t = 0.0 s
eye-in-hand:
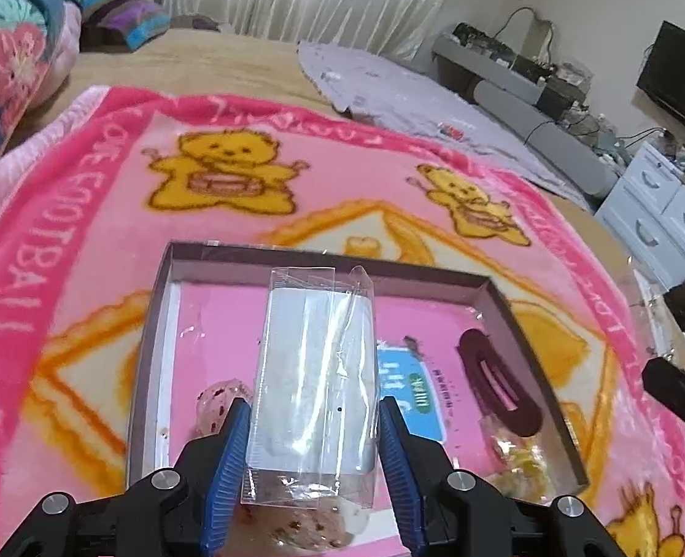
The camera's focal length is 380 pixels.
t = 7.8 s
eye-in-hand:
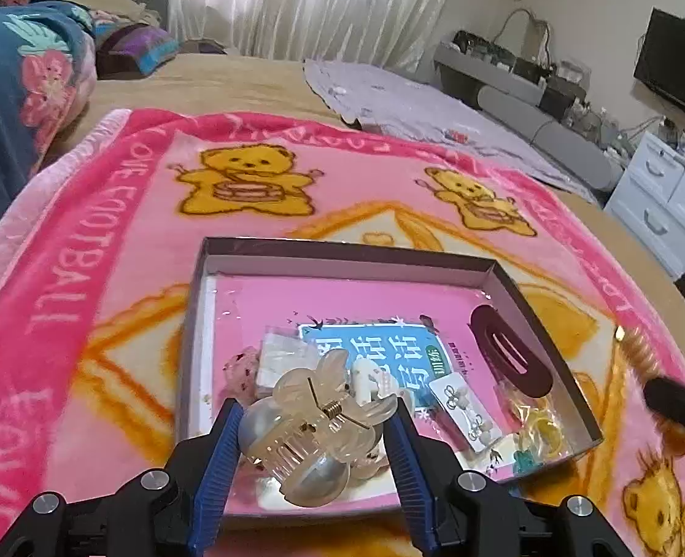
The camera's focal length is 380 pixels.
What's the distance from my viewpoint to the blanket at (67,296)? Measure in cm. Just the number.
26.4
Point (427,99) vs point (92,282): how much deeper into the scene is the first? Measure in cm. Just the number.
102.6
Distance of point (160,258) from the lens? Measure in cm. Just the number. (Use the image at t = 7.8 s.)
32.6
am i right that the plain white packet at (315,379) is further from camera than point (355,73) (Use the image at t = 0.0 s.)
no
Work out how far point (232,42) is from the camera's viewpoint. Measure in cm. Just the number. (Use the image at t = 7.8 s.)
216.0
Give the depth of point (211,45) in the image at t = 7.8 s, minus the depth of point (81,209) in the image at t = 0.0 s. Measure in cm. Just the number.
162.6
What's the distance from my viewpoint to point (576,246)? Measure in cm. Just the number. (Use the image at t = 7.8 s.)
60.4
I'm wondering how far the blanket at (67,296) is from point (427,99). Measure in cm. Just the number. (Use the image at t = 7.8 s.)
137.9
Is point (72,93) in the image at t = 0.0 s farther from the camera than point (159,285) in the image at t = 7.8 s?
yes
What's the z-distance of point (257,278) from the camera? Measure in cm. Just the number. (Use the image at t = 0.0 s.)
30.1
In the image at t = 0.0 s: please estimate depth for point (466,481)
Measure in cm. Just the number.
7.3
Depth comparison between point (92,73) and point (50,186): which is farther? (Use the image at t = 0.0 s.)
point (92,73)
